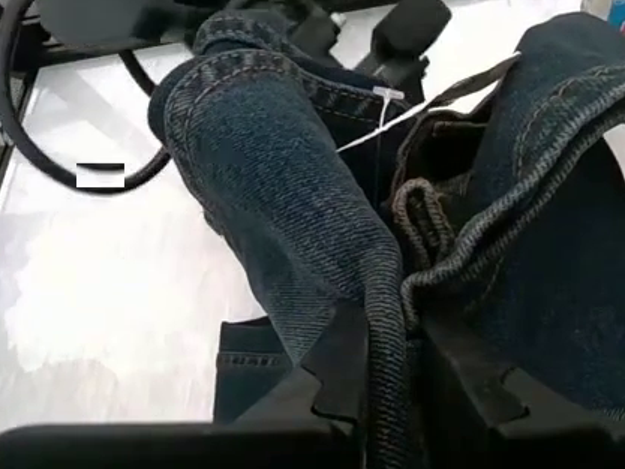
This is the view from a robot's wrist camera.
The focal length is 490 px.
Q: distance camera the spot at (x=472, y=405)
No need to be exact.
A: 0.06 m.
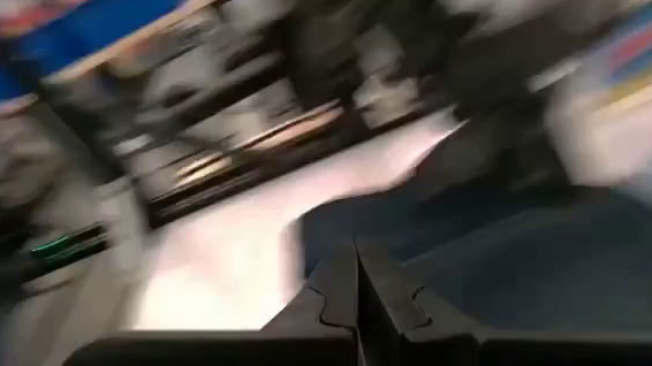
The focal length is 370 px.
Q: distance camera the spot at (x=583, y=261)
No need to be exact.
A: 0.28 m.
